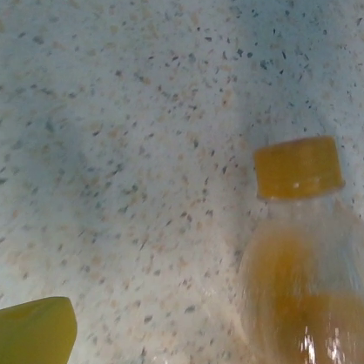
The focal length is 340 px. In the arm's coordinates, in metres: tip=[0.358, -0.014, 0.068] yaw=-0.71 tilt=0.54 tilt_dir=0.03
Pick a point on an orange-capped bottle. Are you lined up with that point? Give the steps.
Orange-capped bottle: pixel (317, 279)
Where the gripper would land: (173, 257)
Error right in the image ≈ 0.036 m
Error up in the image ≈ 0.002 m
Image right, in the arm's axes = (cos(yaw), sin(yaw)) = (cos(-0.71), sin(-0.71)) = (0.758, -0.652)
Image up, in the arm's axes = (-sin(yaw), cos(yaw)) = (0.652, 0.758)
Move = error right × image right + error up × image up = 0.036 × (0.758, -0.652) + 0.002 × (0.652, 0.758) = (0.029, -0.022) m
Target = tip + move = (0.358, -0.014) + (0.029, -0.022) = (0.387, -0.036) m
Distance to move = √(0.029² + (-0.022)²) = 0.036 m
Lined up (within 0.02 m)? 0.036 ≥ 0.02, so no
